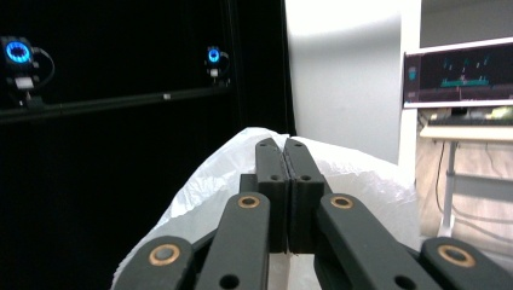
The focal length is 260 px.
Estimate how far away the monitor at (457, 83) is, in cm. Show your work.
Real span ≈ 34.7 cm
Edge pixels: (456, 44), (459, 106)
Span in pixels = √((459 - 456)² + (106 - 44)²) = 62 px
Distance from the camera = focal length · real span / span in pixels = 260 · 34.7 / 62 = 145.5 cm
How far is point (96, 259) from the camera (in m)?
1.173
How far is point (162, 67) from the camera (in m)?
1.327
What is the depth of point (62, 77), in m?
1.005
